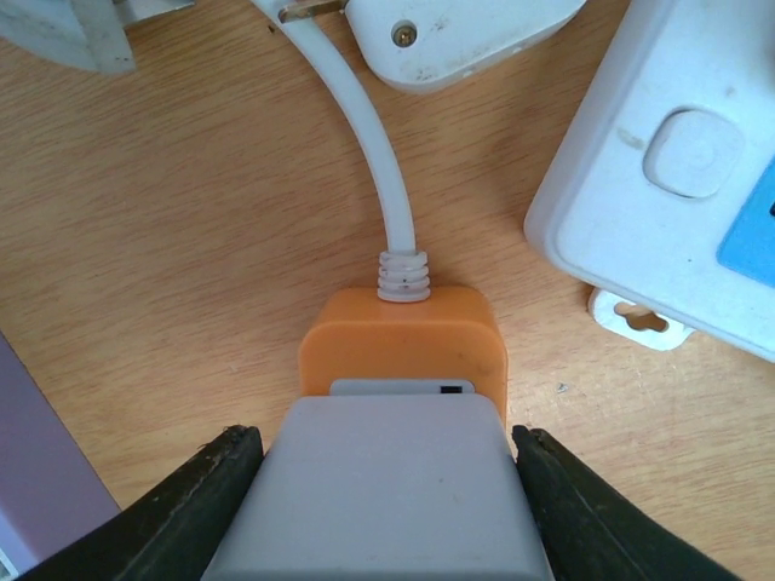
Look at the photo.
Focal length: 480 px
hand-frame displacement to the purple power strip: 4.1 in to the left, 2.0 in down and 1.2 in forward
pre-approach gripper alignment for the white plug block at pixel (453, 39): 0.6 in to the right and 3.0 in up
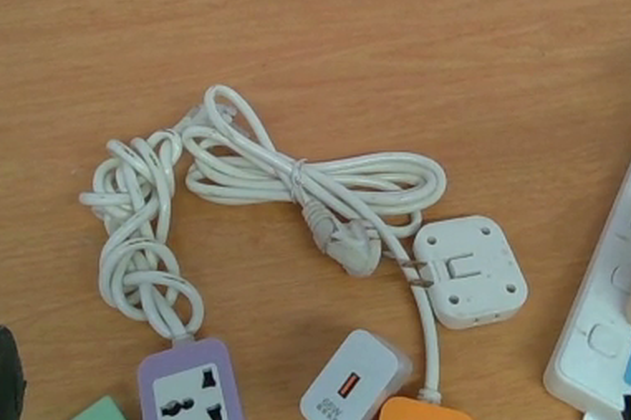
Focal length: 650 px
hand-frame displacement to the white charger at pixel (366, 369): 0.8 in to the right, 6.5 in down and 6.2 in forward
